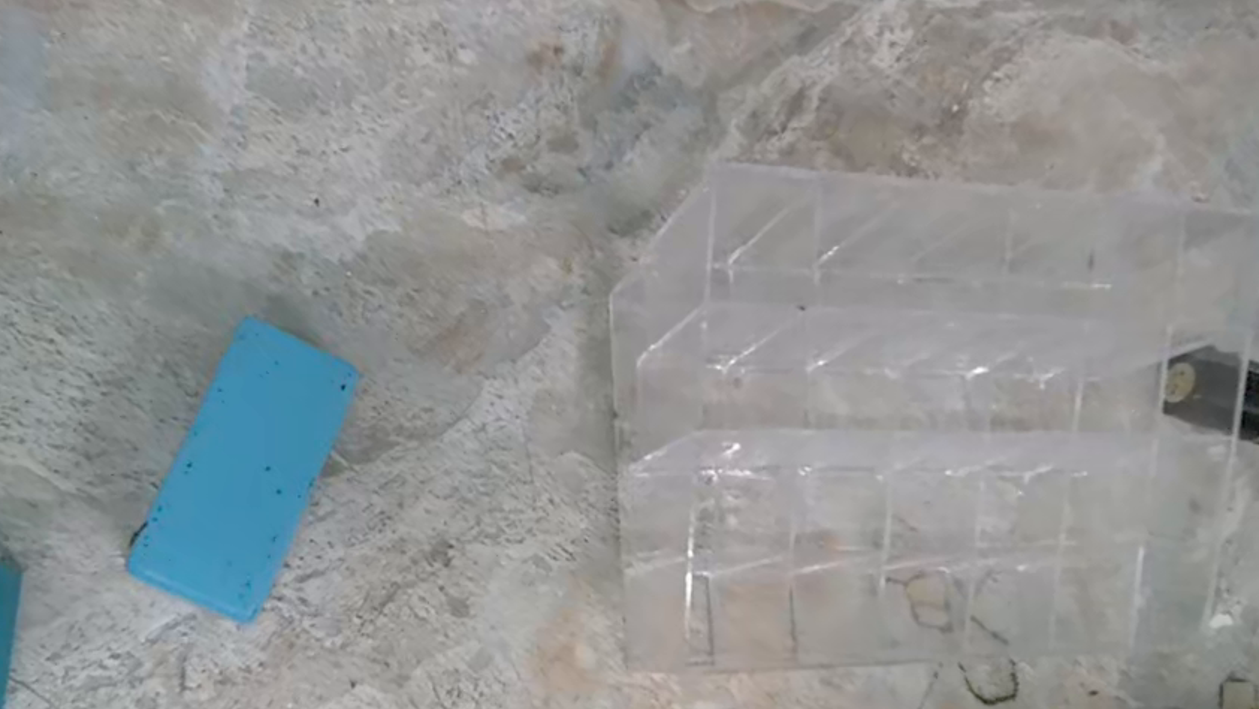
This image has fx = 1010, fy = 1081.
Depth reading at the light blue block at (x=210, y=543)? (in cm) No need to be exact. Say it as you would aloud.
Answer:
twenty-one centimetres
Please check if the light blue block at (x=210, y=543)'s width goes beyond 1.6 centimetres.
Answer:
yes
